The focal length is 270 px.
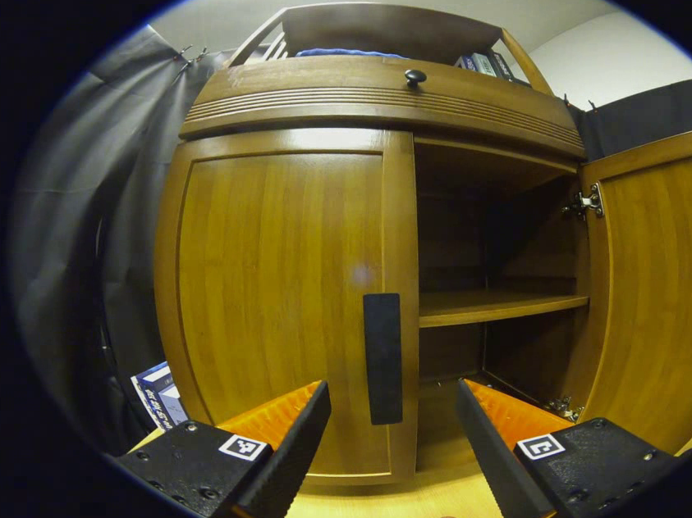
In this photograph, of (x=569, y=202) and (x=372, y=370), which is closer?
(x=372, y=370)

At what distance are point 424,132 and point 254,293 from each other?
0.25 m

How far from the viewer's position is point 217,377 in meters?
0.22

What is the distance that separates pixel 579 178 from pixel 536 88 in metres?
0.24

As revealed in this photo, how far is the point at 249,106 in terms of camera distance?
232 millimetres

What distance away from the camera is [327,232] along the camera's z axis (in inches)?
9.02

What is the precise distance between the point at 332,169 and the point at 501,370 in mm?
611

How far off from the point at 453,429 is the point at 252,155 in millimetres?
571

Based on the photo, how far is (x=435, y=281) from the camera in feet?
1.87

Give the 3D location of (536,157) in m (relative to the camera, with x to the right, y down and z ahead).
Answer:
(0.234, -0.152, 0.245)

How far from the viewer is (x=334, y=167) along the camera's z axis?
0.764 feet

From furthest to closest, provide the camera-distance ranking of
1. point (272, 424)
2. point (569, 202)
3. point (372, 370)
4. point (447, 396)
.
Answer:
point (447, 396), point (569, 202), point (372, 370), point (272, 424)

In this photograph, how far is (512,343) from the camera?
460 mm

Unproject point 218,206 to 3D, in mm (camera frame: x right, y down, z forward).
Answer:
(-125, -57, 230)

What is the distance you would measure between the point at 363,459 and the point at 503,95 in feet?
1.80

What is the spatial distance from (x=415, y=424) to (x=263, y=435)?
0.20 m

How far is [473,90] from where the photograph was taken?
237 mm

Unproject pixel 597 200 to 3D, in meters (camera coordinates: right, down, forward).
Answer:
(0.325, -0.094, 0.218)

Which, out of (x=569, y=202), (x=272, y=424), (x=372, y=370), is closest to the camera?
(x=272, y=424)

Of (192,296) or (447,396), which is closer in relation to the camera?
(192,296)

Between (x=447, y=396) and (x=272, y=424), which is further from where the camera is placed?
(x=447, y=396)

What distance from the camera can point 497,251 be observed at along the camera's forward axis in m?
0.51

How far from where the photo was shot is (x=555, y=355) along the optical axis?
12.37 inches
